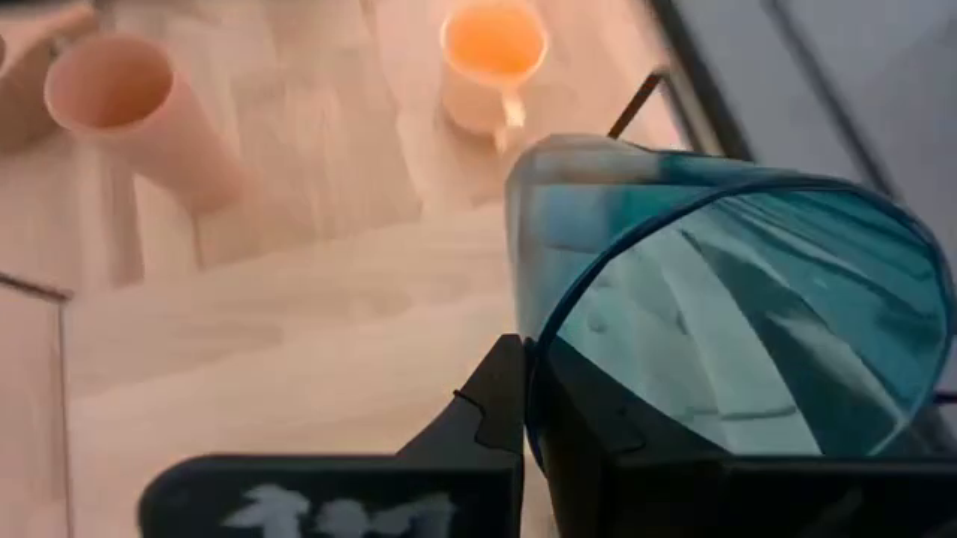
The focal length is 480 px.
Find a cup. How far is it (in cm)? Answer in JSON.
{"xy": [121, 99], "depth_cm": 32.1}
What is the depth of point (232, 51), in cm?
46.4
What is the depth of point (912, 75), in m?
1.350
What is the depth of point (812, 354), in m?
0.129
